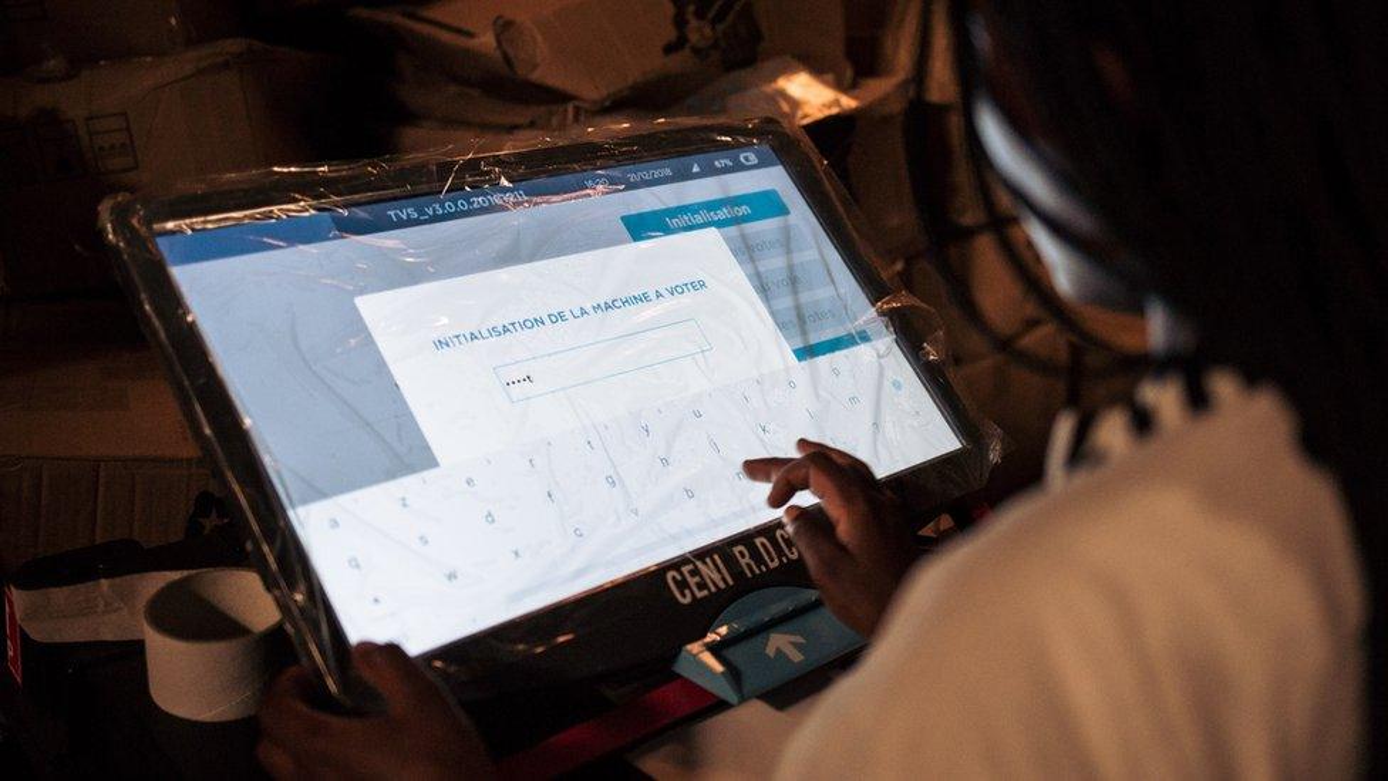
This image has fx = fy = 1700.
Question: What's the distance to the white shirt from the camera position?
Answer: 828 millimetres.

